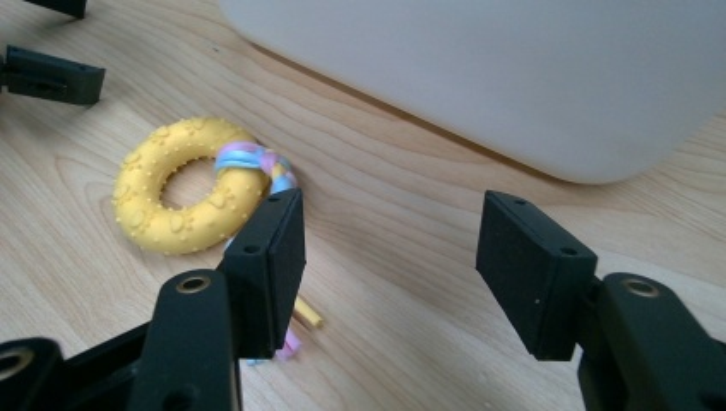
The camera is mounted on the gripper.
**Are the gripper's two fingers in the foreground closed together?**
No, they're apart.

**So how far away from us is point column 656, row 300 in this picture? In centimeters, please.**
About 6.4 cm.

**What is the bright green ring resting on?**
The ring is yellow, not green, and it rests on a wood-grain surface.

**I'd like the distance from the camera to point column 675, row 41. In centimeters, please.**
Maybe 9.2 cm.

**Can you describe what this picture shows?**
A yellow ring-shaped toy with a pastel braided cord lies on a wood-grain surface near a whitish plastic container, with black gripper fingers in the foreground.

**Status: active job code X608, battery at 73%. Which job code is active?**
X608

